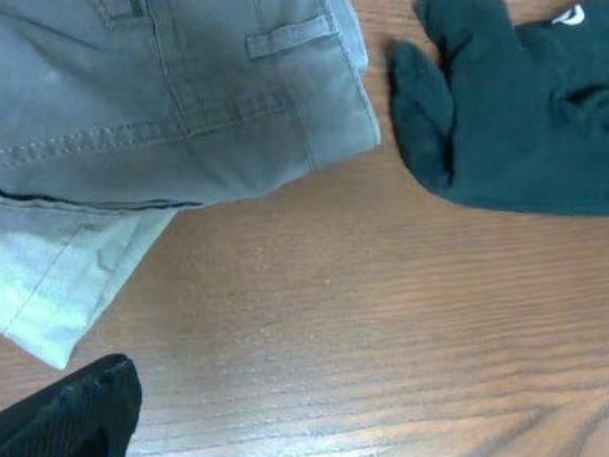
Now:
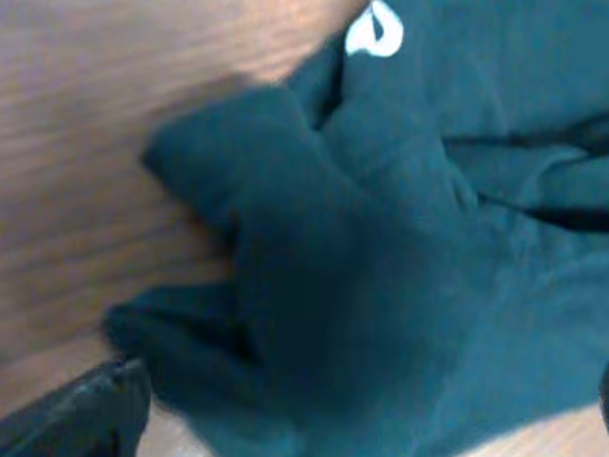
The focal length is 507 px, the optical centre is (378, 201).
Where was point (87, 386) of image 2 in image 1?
on the gripper
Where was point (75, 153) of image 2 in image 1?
[415, 35]
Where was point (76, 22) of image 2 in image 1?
out of view
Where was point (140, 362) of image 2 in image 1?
on the gripper
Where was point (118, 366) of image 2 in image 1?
on the gripper
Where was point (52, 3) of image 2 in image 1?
out of view
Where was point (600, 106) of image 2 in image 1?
out of view
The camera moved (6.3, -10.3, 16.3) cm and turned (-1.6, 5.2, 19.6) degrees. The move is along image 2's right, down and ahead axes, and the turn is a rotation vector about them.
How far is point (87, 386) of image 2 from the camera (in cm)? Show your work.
In image 1: it moves with the camera, so can't triangulate
Estimated depth ≈ 7.7 cm
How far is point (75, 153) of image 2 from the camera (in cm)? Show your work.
In image 1: (415, 35)
Lens distortion: small
With the camera's turn undone = (415, 35) rotated by (1.6, -5.2, -19.6) degrees = (309, 24)
Shift in x = 309 - 75 = 234 px
Pixels from centre = 309 - 378 = -69 px
Depth = (focal length × move right - pixels from centre × move ahead) / shift = (507 × 6.3 - (-69) × 16.3) / 234 = (3194.1 - (-1124.7)) / 234 = 4318.8 / 234 = 18.5 cm
